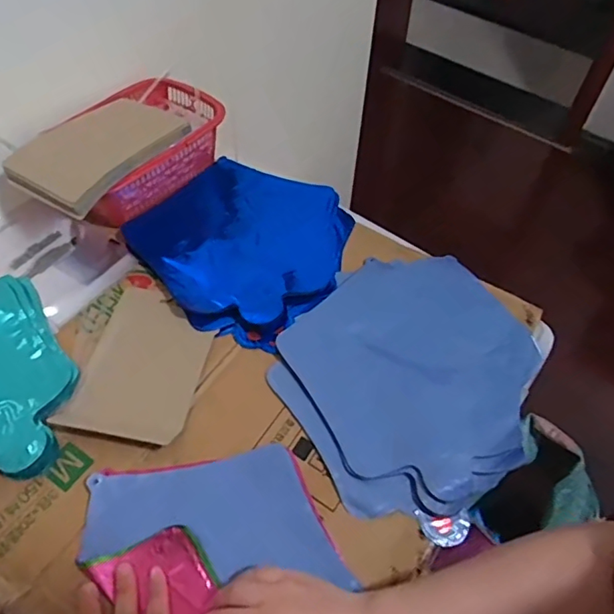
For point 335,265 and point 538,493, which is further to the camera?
point 538,493

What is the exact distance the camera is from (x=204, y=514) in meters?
0.450

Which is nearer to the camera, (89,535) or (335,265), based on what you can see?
(89,535)

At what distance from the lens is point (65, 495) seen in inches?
18.21

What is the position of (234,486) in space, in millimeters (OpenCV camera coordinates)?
(-62, 153, 460)

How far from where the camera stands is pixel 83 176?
65.0 centimetres

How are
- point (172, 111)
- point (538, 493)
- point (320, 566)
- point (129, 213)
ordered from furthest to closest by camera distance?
point (538, 493), point (172, 111), point (129, 213), point (320, 566)

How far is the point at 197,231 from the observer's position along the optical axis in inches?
25.46

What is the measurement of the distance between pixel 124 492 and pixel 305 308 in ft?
0.831

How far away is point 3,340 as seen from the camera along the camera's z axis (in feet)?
1.774

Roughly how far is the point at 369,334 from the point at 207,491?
228 millimetres

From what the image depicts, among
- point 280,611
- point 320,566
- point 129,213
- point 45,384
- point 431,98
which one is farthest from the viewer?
point 431,98

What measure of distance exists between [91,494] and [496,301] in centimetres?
44.9

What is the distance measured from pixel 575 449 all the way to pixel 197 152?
0.654 metres

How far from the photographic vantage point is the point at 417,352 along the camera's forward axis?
56.6 centimetres

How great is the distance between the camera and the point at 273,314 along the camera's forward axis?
0.566 meters

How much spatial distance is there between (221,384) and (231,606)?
0.202 metres

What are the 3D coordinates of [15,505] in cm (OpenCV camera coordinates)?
(-24.4, 16.6, 45.2)

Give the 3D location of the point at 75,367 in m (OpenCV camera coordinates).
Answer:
(-0.226, 0.059, 0.527)

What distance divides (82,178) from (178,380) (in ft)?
0.959

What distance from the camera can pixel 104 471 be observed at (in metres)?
0.466

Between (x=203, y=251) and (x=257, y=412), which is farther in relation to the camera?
(x=203, y=251)

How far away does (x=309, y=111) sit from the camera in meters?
1.446
